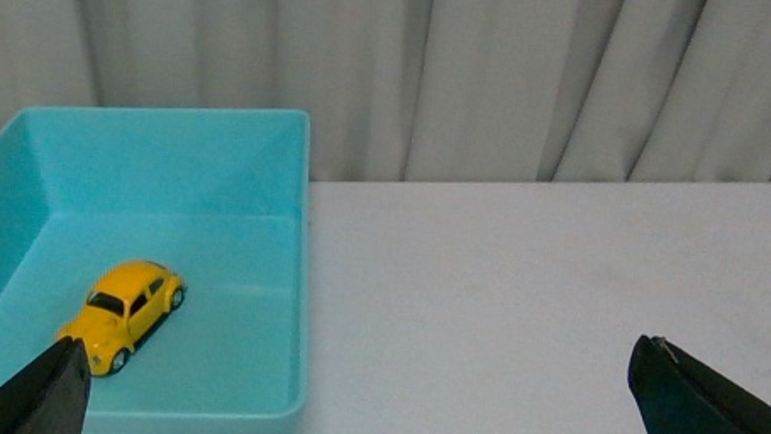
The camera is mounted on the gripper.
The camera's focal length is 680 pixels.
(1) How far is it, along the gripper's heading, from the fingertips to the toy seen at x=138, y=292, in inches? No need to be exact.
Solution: It's 11 inches.
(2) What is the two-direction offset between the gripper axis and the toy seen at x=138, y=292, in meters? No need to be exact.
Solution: It's 0.11 meters left and 0.20 meters down.
